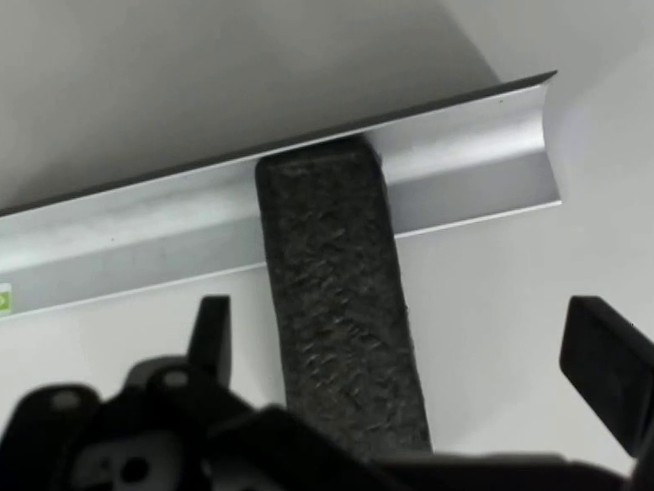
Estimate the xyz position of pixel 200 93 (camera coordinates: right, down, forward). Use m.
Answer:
(-0.065, -0.078, 0.313)

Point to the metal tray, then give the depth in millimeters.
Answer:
(114, 244), 293 millimeters

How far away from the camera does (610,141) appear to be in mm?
269

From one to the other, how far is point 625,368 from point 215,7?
269 millimetres

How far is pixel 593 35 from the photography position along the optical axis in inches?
11.09

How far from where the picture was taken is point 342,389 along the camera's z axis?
0.226 metres

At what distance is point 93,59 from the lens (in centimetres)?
33.0

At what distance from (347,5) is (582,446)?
22.3 centimetres

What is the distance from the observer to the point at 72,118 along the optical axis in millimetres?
325

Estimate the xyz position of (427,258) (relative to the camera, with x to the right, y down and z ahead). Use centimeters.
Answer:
(4.2, 0.6, 26.9)

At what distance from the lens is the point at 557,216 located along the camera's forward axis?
0.867 feet

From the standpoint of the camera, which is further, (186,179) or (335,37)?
(335,37)

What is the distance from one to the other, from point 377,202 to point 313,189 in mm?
25

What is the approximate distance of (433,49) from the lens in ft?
0.967

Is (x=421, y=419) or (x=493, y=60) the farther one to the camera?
(x=493, y=60)

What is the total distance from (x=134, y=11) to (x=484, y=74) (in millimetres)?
189

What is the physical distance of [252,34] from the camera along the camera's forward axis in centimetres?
31.4

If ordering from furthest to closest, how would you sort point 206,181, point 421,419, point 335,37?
point 335,37 → point 206,181 → point 421,419
